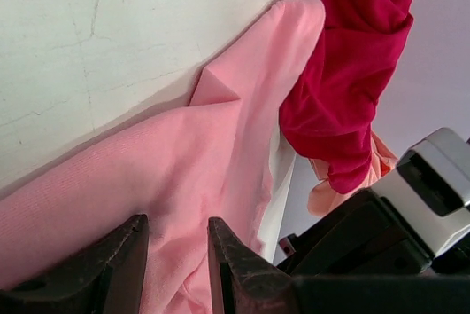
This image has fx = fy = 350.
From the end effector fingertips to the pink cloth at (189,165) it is 3.1 centimeters.
